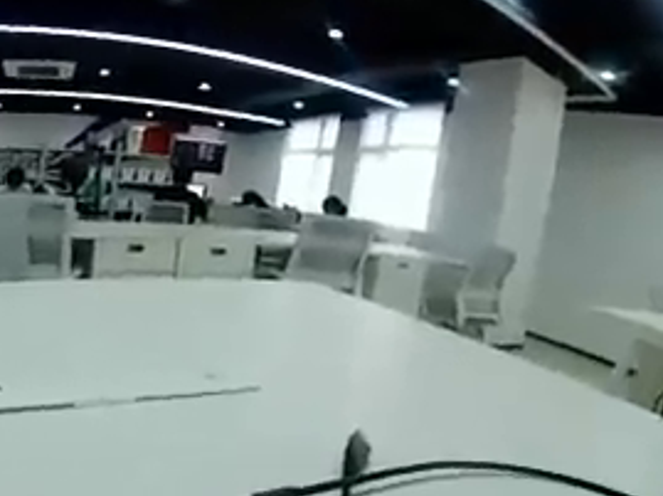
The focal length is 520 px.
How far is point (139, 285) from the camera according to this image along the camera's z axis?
3.088 feet

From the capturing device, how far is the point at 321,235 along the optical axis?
2741 millimetres

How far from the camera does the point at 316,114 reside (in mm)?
6613

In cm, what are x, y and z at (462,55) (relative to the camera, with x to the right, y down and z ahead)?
(122.1, -194.0, 478.0)

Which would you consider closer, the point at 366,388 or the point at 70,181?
the point at 366,388

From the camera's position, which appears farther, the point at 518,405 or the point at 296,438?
the point at 518,405

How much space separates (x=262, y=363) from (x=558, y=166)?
546.2 cm

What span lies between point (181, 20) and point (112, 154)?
6.070 feet

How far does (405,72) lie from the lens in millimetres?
5459

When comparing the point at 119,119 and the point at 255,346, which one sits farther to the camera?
the point at 119,119

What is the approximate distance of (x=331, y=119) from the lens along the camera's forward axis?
6.506 m

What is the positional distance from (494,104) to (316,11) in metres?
1.774

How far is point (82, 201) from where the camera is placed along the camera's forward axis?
5371 millimetres

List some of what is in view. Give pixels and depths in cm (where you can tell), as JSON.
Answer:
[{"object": "flat thin sheet", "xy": [94, 398], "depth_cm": 38.5}, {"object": "black cable", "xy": [610, 489]}]

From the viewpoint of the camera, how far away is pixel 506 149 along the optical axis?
4294 millimetres

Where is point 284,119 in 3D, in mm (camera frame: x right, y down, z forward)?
(-596, -1662, 6549)

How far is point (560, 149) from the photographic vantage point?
17.308 ft

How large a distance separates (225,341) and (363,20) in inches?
176.50
